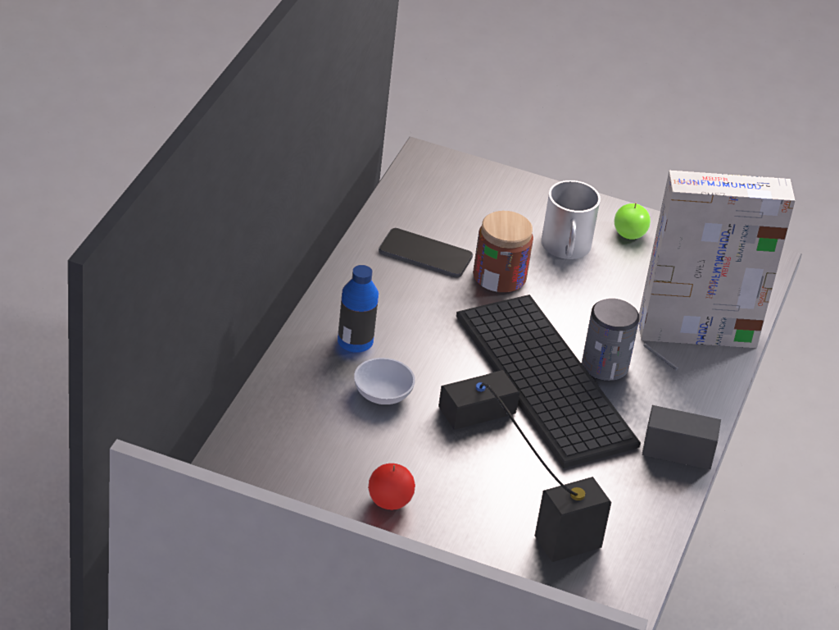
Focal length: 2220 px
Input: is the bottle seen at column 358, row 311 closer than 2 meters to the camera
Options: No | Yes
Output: No
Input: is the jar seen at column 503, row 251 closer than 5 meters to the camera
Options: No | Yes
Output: Yes
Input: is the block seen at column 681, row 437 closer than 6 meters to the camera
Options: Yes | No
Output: Yes
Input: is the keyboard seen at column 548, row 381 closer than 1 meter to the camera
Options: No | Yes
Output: No
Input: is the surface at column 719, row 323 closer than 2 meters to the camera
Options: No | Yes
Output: No
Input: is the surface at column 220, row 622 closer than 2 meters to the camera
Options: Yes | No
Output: No
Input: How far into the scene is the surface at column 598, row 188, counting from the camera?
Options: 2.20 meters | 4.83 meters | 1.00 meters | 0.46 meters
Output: 4.83 meters
